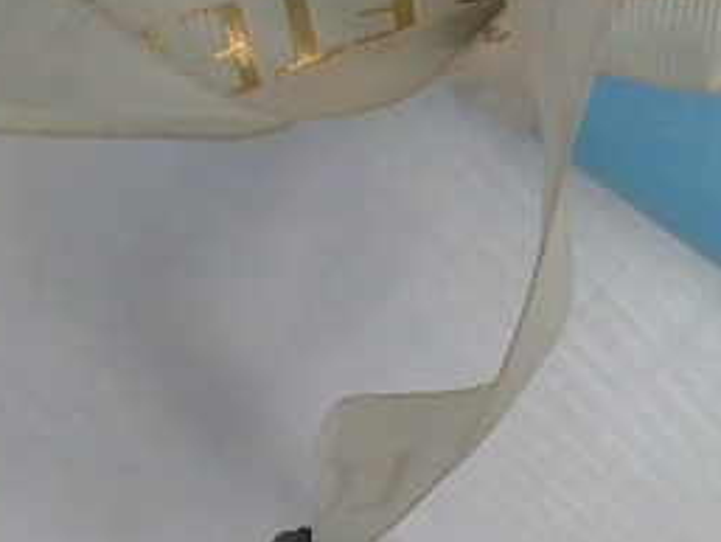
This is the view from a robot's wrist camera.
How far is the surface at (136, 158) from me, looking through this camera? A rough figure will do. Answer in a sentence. The depth is 8 inches.
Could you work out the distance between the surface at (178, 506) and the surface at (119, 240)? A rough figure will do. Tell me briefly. About 2 inches, straight-line.
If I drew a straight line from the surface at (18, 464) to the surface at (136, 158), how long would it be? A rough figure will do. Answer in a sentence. That's roughly 3 inches.
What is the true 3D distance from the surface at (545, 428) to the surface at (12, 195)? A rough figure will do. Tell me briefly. approx 4 inches
